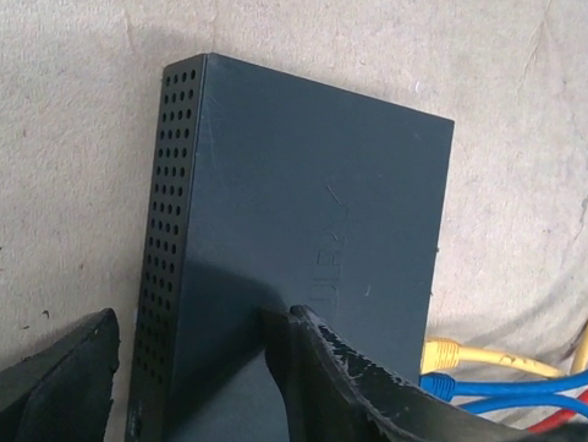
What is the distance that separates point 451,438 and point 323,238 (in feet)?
0.313

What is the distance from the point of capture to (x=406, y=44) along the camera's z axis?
0.679 feet

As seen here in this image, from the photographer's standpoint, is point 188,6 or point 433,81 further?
point 433,81

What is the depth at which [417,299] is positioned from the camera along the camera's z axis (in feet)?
0.615

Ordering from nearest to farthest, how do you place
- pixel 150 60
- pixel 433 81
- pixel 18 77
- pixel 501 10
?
pixel 18 77
pixel 150 60
pixel 433 81
pixel 501 10

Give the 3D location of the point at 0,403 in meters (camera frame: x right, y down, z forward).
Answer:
(-0.044, 0.028, 0.074)

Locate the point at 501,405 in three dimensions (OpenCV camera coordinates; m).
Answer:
(0.091, 0.082, 0.242)

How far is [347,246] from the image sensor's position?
0.539 feet

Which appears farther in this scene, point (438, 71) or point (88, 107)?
point (438, 71)

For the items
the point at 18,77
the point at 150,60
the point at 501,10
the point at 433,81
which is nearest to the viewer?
the point at 18,77

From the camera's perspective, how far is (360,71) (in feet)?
0.635

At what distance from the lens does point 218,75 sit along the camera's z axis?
0.131m

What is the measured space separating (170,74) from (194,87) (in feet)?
0.056

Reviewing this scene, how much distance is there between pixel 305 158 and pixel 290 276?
0.034 meters

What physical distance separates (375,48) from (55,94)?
117 millimetres

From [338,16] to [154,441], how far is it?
14.7 cm

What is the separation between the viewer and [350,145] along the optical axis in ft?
0.527

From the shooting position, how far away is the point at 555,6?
267 millimetres

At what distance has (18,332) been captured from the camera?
129 mm

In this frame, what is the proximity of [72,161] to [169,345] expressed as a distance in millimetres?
55

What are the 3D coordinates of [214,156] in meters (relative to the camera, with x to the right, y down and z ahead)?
(-0.020, -0.016, 0.132)

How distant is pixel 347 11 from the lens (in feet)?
0.614

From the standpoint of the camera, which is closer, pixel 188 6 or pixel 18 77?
pixel 18 77
